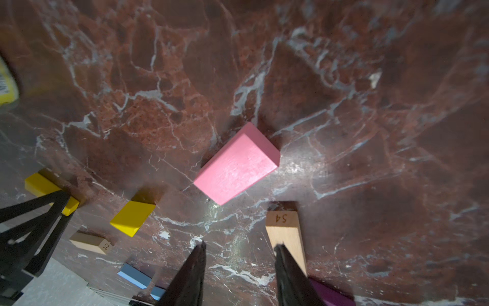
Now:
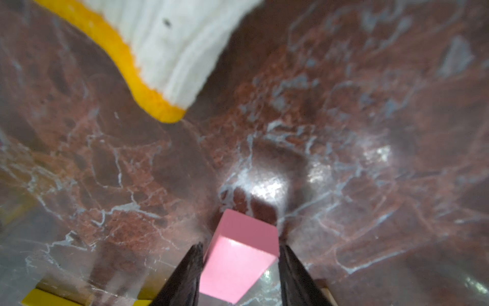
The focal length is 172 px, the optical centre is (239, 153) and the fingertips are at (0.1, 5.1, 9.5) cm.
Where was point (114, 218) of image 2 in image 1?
[135, 105]
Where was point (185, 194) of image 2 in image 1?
[205, 90]
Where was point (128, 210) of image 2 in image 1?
[150, 98]
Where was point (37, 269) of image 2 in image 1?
[45, 152]
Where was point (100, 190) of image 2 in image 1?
[131, 71]
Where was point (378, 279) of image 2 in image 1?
[338, 209]
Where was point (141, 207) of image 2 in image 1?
[163, 96]
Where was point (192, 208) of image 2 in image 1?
[207, 106]
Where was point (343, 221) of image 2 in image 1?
[327, 143]
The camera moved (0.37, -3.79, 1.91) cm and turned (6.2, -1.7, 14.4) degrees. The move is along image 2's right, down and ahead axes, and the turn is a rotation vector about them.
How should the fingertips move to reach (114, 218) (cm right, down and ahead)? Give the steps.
Same point in image 1: (135, 105)
Lens distortion: small, but non-square pixels can throw off triangulation
Depth by eye ≈ 10.8 cm
Right of the camera ≈ -7.9 cm
Down from the camera ≈ 3.9 cm
From the fingertips = (right, down, depth) − fingertips = (-7.9, 3.9, 10.8) − (0.1, 5.1, 9.5) = (-8.0, -1.2, 1.3) cm
Between the fingers? no
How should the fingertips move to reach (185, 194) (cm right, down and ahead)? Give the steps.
Same point in image 1: (205, 90)
Lens distortion: small, but non-square pixels can throw off triangulation
Depth by eye ≈ 8.8 cm
Right of the camera = (x − centre x) × depth / focal length = (185 − 239) × 8.8 / 172 = -2.8 cm
Down from the camera = (y − centre y) × depth / focal length = (194 − 153) × 8.8 / 172 = 2.1 cm
From the fingertips = (right, down, depth) − fingertips = (-2.8, 2.1, 8.8) − (0.1, 5.1, 9.5) = (-2.9, -3.0, -0.7) cm
Between the fingers? no
